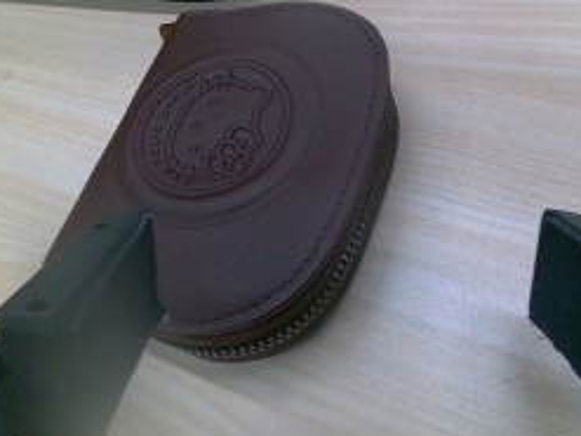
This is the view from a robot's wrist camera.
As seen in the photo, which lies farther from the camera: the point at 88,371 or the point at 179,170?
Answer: The point at 179,170.
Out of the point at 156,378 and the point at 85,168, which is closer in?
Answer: The point at 156,378.
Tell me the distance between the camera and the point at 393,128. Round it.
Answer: 0.15 metres.
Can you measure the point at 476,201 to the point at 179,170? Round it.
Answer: 0.08 metres.
